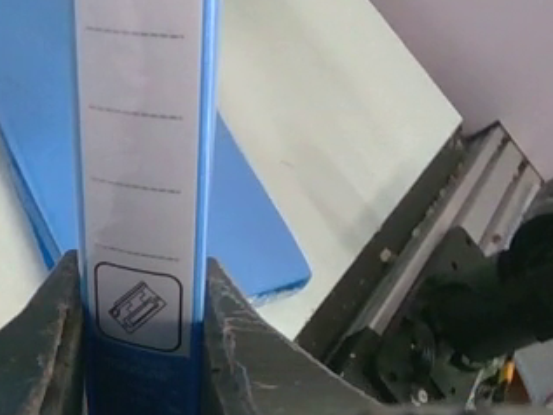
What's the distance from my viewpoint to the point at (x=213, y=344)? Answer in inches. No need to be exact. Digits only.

4

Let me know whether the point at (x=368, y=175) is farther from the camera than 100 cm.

nope

